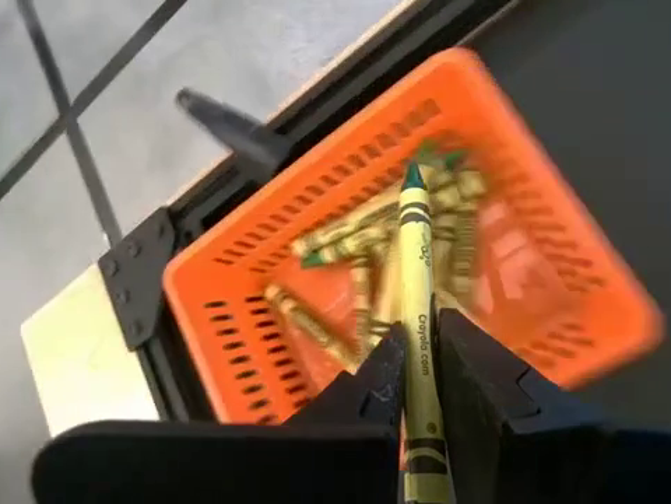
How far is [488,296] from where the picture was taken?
0.193 m

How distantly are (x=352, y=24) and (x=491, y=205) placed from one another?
1029 mm

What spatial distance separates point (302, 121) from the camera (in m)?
0.228

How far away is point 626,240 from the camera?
0.173 metres

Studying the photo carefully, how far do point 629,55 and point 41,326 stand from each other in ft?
1.260

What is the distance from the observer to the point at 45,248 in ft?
4.998

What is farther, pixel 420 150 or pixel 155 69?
pixel 155 69

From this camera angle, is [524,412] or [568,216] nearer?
[524,412]

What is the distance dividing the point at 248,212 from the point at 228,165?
0.068 m

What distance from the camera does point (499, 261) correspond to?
0.632 ft

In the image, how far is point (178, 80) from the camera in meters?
1.316

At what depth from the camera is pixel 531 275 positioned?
18.6cm

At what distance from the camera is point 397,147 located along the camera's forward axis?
18.5 cm

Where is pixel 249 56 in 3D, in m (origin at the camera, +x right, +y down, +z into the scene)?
(-0.225, -0.514, 1.208)

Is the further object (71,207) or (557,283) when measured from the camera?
(71,207)

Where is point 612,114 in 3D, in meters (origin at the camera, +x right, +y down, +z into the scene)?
(0.114, -0.056, 0.178)

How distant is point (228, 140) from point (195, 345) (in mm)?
97
